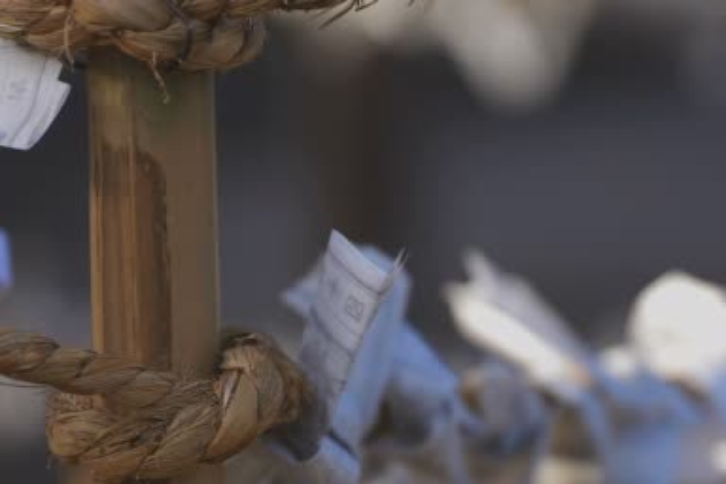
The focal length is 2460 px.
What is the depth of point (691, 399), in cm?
93.0
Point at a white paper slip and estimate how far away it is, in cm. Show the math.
Location: (346, 324)
Endpoints: (343, 439), (356, 248)
Size in the image = sqrt((356 - 343)^2 + (439 - 248)^2) = 191 px
Physical size ≈ 5.5 cm
Distance = focal length * physical size / size in the image = 2460 * 5.5 / 191 = 70.8 cm
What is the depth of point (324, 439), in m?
0.72
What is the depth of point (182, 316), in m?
0.68
